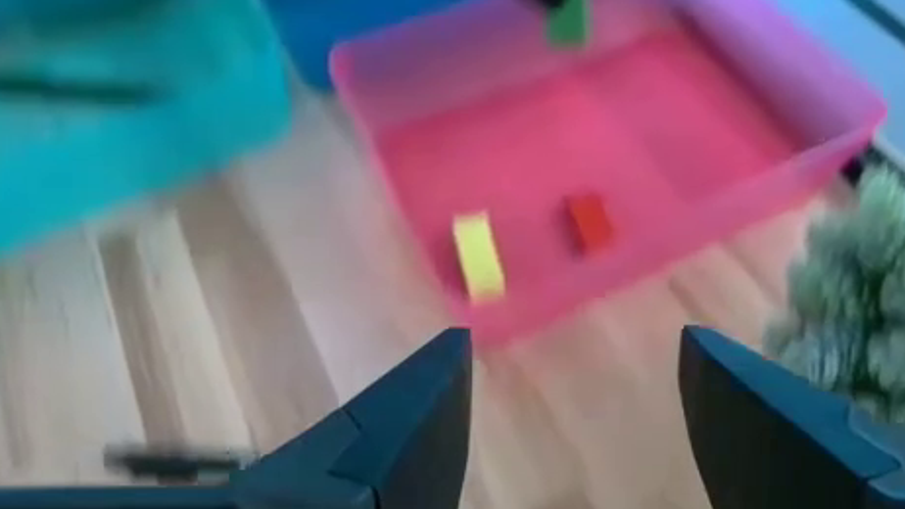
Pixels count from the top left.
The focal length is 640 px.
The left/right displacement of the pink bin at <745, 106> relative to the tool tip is 0.135 metres right.
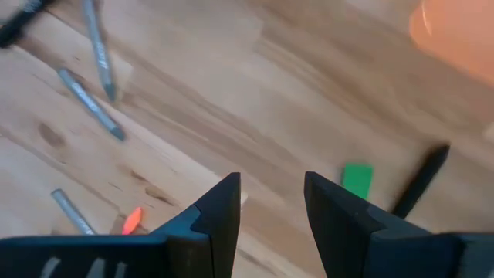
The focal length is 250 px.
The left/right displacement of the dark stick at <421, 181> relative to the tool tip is 0.111 metres right.
